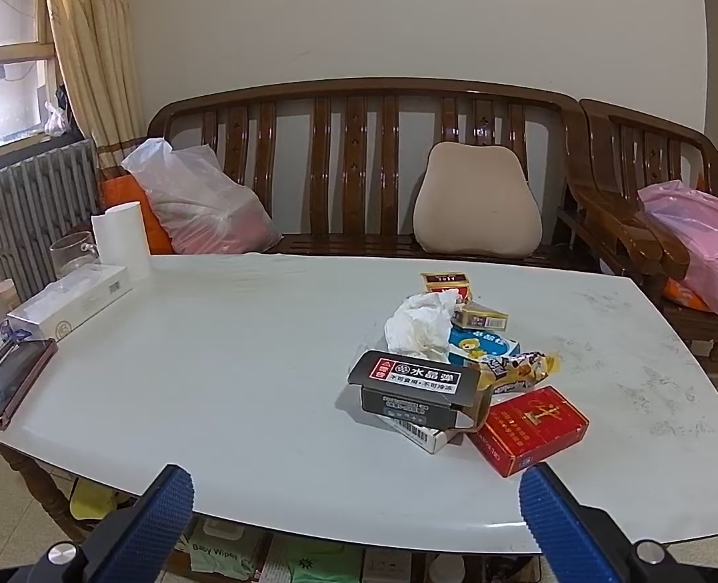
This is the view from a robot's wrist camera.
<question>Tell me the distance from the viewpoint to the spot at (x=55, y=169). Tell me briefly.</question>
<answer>In camera coordinates, the spot at (x=55, y=169) has a depth of 104.9 centimetres.</answer>
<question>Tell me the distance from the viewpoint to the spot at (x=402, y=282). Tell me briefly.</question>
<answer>In camera coordinates, the spot at (x=402, y=282) has a depth of 57.0 centimetres.</answer>
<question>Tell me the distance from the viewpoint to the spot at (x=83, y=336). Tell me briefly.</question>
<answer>In camera coordinates, the spot at (x=83, y=336) has a depth of 46.6 centimetres.</answer>
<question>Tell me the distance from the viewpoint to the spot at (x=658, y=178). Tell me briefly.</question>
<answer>In camera coordinates, the spot at (x=658, y=178) has a depth of 124.4 centimetres.</answer>
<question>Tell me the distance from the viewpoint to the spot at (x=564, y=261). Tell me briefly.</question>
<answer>In camera coordinates, the spot at (x=564, y=261) has a depth of 124.7 centimetres.</answer>
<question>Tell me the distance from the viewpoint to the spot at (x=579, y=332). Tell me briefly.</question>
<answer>In camera coordinates, the spot at (x=579, y=332) has a depth of 43.8 centimetres.</answer>
